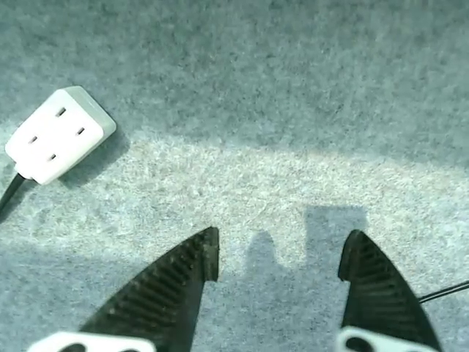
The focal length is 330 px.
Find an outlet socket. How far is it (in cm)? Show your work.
Location: (58, 136)
Opposite edges: (17, 171), (95, 101)
Size in the image = √((95 − 17)² + (171 − 101)²) = 105 px
Real size ≈ 5.7 cm
Depth = focal length × real size ÷ size in the image = 330 × 5.7 ÷ 105 = 17.9 cm
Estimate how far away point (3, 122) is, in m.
0.182
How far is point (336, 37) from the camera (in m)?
0.171
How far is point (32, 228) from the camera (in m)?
0.203
